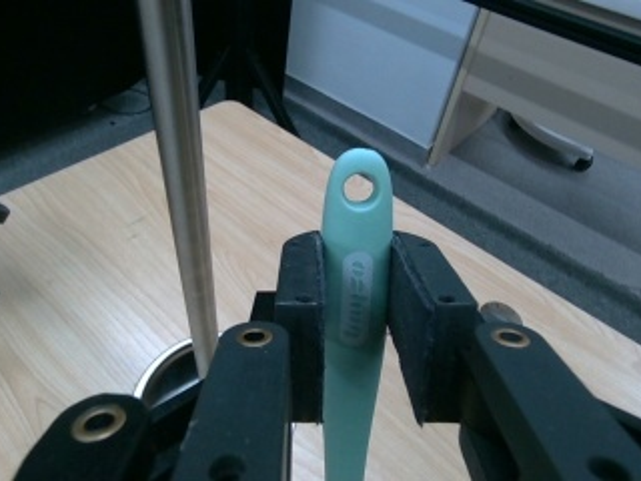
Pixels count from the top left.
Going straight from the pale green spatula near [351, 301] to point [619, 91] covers 141.1 centimeters.
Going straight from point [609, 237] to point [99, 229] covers 164.7 centimeters.
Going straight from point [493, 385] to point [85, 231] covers 54.5 centimeters.
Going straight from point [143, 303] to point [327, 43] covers 151.9 centimeters.
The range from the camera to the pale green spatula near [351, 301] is 10.5 centimeters.
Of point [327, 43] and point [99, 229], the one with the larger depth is point [327, 43].
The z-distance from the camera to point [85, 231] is 51.3 centimeters.
